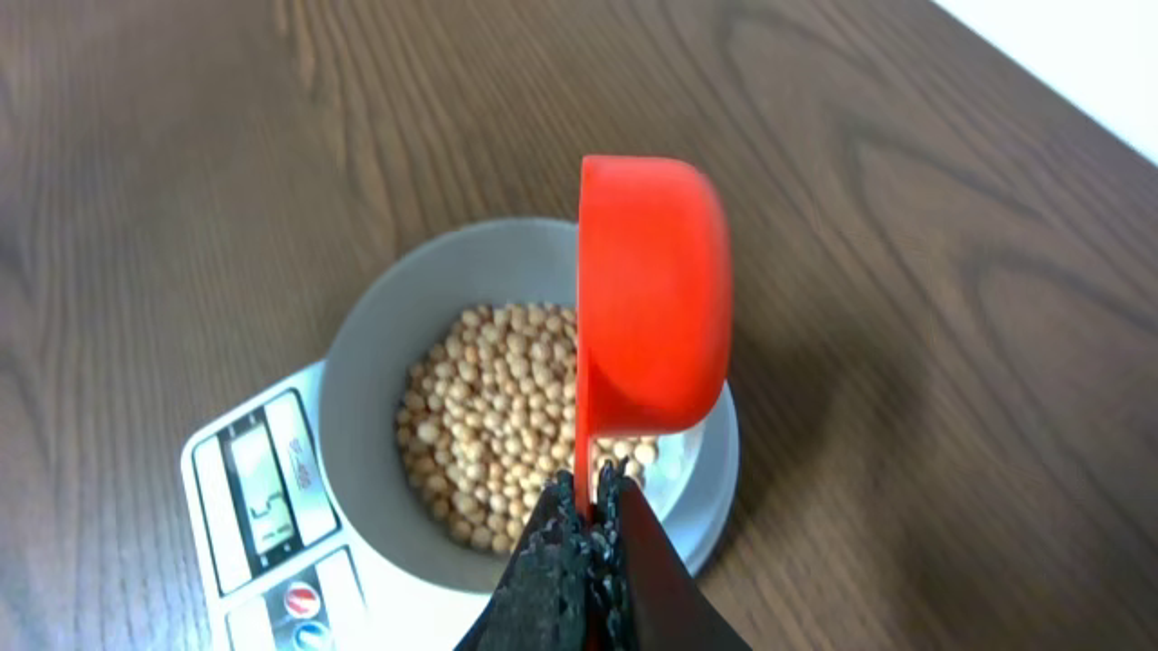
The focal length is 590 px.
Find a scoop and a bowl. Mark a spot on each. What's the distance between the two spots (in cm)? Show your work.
Scoop: pixel (654, 295), depth ~ 9.5 cm
Bowl: pixel (496, 263), depth ~ 21.1 cm
Gap in the image plane ~ 4.4 cm
Depth gap = 21.1 - 9.5 = 11.6 cm
Total distance = sqrt(gap in the image plane**2 + depth gap**2) = sqrt(4.4**2 + 11.6**2) = 12.4 cm
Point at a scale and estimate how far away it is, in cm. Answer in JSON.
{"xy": [308, 594], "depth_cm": 22.0}
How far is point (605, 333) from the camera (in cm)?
9.4
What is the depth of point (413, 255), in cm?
19.9
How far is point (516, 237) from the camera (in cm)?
20.4
